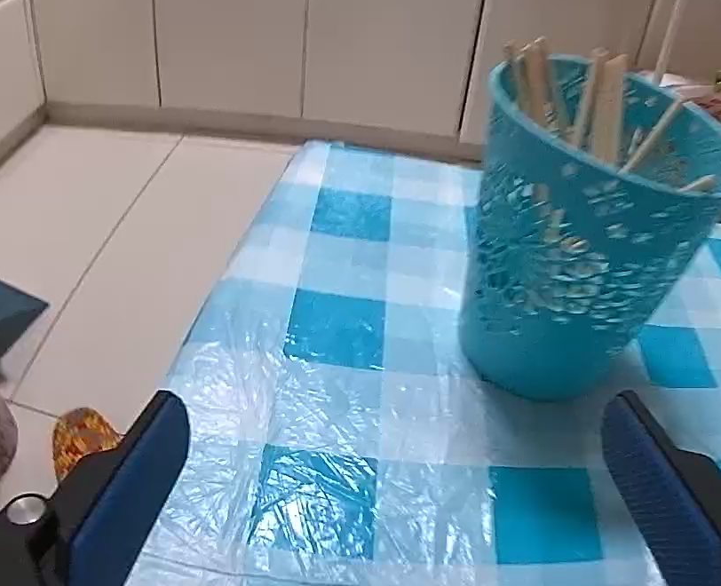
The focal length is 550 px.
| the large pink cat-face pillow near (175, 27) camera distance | Not in the image. |
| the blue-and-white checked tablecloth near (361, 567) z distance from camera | 9 in. |
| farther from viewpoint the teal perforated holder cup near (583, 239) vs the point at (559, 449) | The point at (559, 449). |
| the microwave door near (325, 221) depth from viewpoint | Microwave door not visible. |
